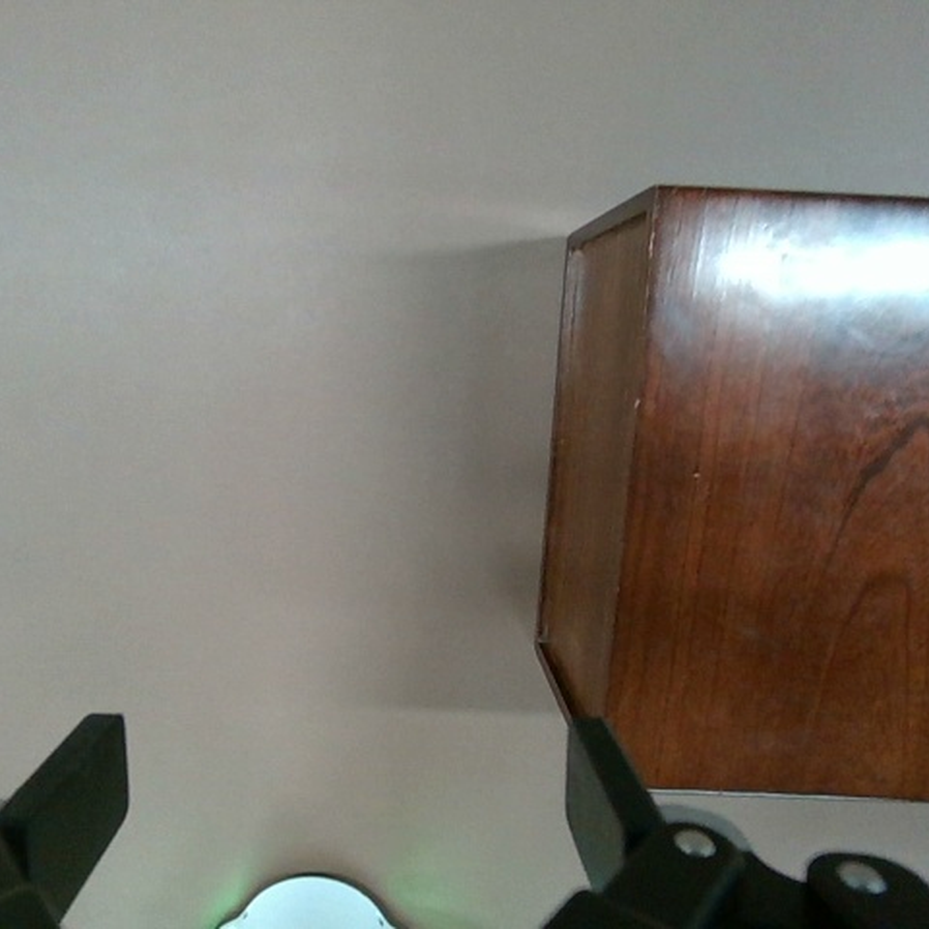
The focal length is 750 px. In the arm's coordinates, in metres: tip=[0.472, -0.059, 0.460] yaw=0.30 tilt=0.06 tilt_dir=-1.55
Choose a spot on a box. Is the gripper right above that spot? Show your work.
Box: at (794, 504)
Spot straight below the gripper: (389, 468)
Offset right in the image ≈ 0.228 m
Offset up in the image ≈ 0.006 m, after correcting for the viewing angle (in raw pixels, the point is below the landing spot)
Image right, in the arm's axes = (cos(yaw), sin(yaw)) = (cos(0.30), sin(0.30)) = (0.955, 0.296)
Image up, in the arm's axes = (-sin(yaw), cos(yaw)) = (-0.296, 0.955)
Move = offset right · image right + offset up · image up = 0.228 · (0.955, 0.296) + 0.006 · (-0.296, 0.955) = (0.216, 0.073) m
Target = tip + move = (0.472, -0.059) + (0.216, 0.073) = (0.688, 0.014) m
Length of the move = √(0.216² + 0.073²) = 0.228 m
Lined up (within 0.02 m)? 0.228 ≥ 0.02, so no
